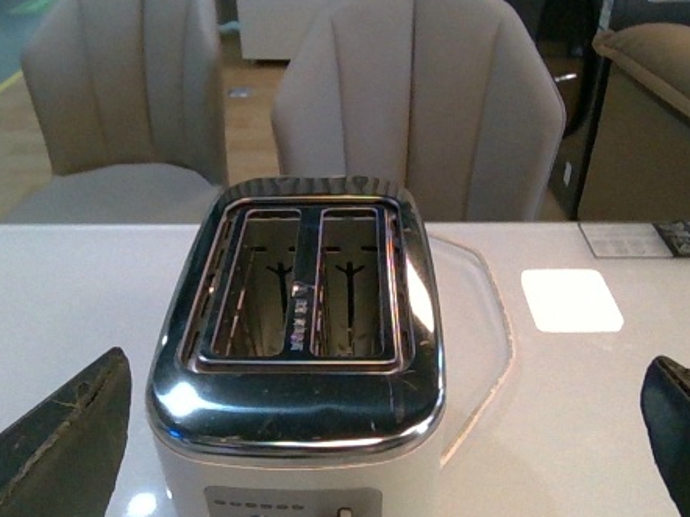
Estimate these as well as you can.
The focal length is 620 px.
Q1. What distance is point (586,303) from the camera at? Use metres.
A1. Around 0.64 metres

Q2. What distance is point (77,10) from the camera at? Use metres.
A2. Around 1.30 metres

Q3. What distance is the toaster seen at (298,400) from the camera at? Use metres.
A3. Around 0.29 metres

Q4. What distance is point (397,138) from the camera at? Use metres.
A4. Around 1.16 metres

